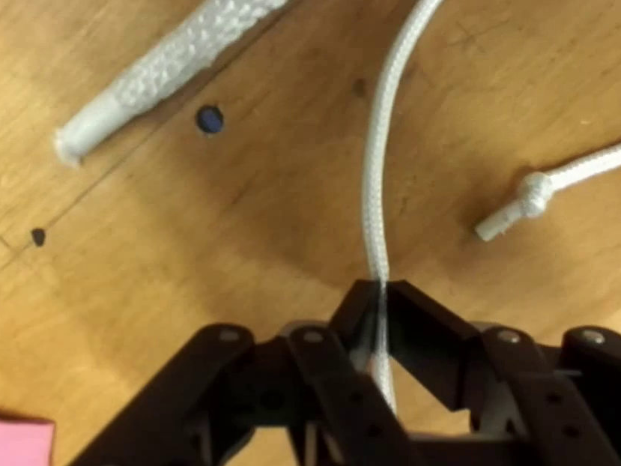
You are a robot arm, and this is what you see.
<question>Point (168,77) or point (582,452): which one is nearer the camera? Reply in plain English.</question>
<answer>Point (582,452) is nearer the lens.</answer>
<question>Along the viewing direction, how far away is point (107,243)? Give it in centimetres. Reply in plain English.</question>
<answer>I'd estimate 18.5cm.</answer>
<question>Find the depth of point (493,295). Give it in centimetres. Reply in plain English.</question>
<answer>I'd say 19.9cm.</answer>
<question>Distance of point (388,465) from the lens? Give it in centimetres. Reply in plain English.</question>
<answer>About 7.9cm from the camera.</answer>
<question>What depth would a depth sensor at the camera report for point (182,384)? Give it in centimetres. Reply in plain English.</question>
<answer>Depth: 10.6cm.</answer>
